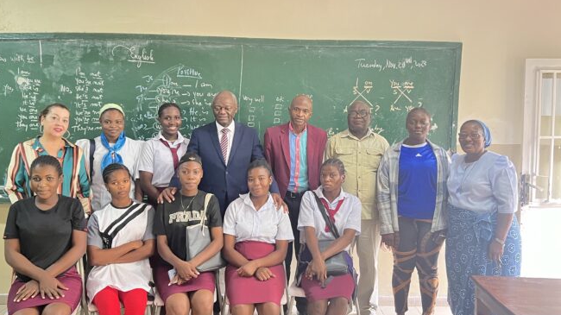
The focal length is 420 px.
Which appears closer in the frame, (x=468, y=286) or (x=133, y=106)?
(x=468, y=286)

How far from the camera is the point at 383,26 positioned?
3463mm

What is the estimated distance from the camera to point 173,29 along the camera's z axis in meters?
3.41

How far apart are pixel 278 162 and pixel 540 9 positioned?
2581 millimetres

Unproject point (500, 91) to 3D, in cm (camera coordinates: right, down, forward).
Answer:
(184, -56, 352)

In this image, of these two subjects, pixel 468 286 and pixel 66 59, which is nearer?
pixel 468 286

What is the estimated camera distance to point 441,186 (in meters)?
2.83

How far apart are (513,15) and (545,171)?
1335mm

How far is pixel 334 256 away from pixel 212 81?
1744 millimetres

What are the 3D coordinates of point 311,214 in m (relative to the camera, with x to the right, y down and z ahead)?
(0.19, 0.36, 2.68)

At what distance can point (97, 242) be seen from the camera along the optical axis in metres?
2.45

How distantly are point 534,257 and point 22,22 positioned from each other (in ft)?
15.5

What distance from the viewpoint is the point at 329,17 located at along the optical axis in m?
3.44

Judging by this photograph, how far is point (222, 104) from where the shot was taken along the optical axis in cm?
276

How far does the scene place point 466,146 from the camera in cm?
269

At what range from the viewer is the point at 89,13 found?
3.40 meters

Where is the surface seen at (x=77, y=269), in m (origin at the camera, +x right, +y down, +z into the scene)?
(-1.18, 0.65, 2.46)

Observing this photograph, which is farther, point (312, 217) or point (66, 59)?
point (66, 59)

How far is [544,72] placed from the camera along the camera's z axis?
3497mm

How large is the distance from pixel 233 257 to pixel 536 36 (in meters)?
3.06

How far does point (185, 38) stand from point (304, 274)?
208 cm
